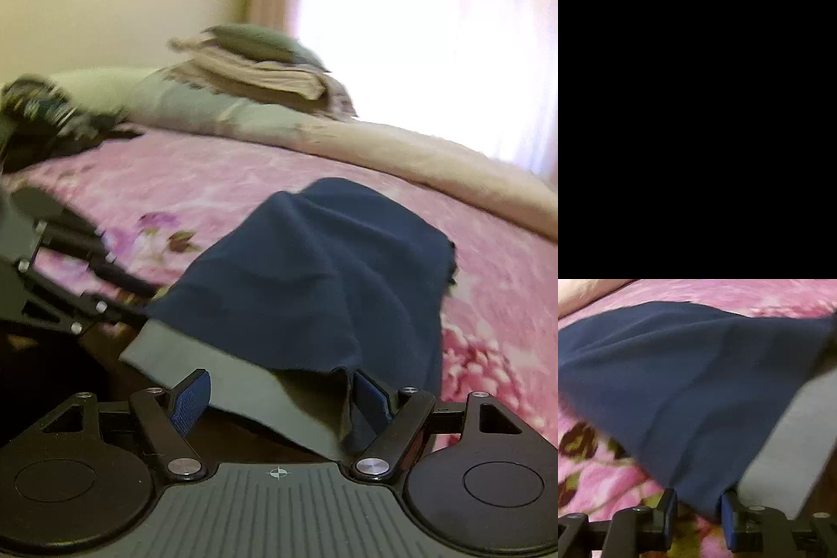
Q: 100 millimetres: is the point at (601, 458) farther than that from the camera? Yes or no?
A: Yes.
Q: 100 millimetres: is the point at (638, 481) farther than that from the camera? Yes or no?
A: Yes.
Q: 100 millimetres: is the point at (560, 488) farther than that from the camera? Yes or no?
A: Yes.
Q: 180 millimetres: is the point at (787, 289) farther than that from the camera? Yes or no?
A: Yes.
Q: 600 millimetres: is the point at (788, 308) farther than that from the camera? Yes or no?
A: No.
